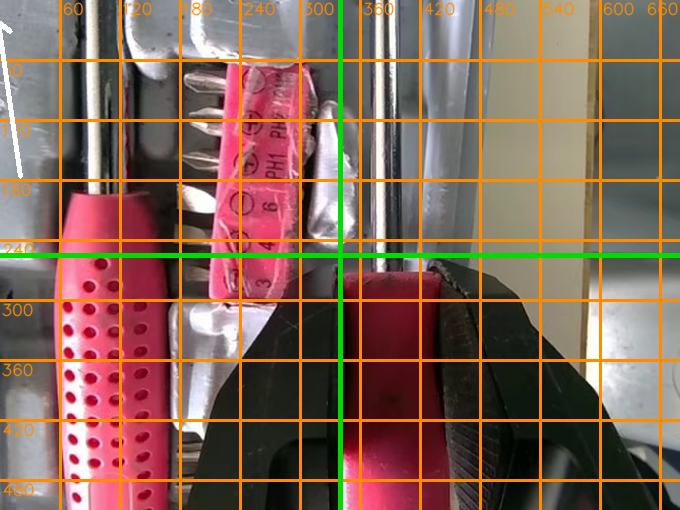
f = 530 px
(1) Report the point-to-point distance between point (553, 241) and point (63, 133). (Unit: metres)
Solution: approx. 0.114 metres
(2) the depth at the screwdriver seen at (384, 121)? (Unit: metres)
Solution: approx. 0.100 metres
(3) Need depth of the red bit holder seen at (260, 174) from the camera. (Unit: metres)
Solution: approx. 0.102 metres
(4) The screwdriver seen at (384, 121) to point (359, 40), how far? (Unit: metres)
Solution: approx. 0.020 metres
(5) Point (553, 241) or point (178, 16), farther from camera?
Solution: point (553, 241)
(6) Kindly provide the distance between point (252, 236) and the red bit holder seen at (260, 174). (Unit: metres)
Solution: approx. 0.012 metres
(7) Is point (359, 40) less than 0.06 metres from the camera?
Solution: no
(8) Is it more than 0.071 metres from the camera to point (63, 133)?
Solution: yes
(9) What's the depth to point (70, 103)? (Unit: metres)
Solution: approx. 0.099 metres
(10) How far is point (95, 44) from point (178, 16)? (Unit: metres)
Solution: approx. 0.016 metres
